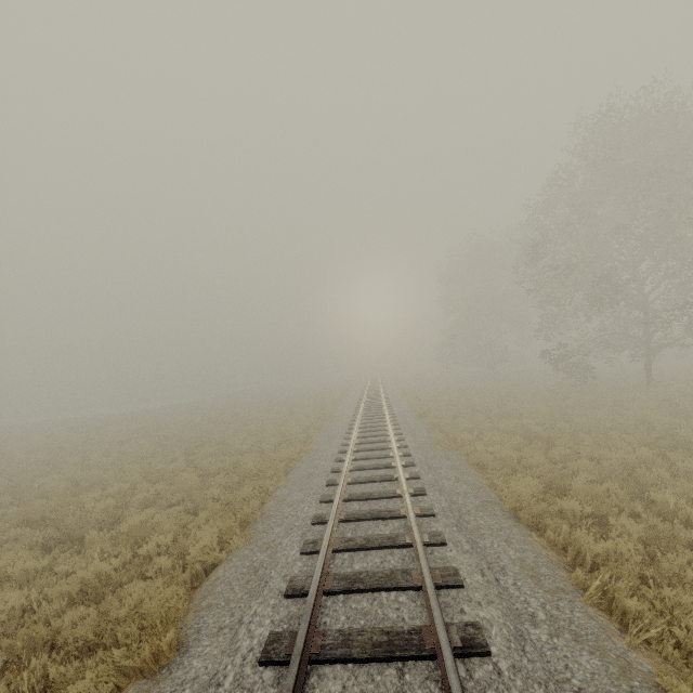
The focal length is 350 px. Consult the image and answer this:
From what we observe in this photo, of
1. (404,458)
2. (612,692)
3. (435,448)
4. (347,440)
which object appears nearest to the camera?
(612,692)

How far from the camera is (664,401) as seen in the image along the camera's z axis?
52.1 ft

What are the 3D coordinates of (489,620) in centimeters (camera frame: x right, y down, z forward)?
(169, 324, 409)

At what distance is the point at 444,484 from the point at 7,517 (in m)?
12.6

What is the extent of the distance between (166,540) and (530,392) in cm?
2457

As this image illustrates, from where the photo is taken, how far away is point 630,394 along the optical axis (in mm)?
18672

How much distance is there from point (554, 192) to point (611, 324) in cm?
1132

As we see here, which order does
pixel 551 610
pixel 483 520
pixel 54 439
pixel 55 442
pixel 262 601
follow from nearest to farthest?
pixel 551 610
pixel 262 601
pixel 483 520
pixel 55 442
pixel 54 439

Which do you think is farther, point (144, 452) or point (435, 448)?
point (144, 452)

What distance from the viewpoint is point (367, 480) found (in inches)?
361

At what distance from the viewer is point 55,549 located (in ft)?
25.9

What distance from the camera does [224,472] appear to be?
12383 mm

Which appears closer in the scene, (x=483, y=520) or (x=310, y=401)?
(x=483, y=520)

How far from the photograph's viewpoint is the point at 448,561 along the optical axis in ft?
17.5

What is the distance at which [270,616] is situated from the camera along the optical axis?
4.55 m

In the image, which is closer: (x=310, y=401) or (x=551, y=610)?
(x=551, y=610)

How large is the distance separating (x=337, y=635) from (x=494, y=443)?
1002cm

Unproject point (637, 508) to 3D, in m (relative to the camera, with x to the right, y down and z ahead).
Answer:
(6.00, 3.34, 7.16)

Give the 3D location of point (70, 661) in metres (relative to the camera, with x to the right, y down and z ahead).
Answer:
(-3.94, 4.49, 4.95)

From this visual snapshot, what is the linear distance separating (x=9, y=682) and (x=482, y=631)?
641 cm

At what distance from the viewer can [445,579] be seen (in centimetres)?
483

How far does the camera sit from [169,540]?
7.25 meters

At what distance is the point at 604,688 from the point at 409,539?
298cm
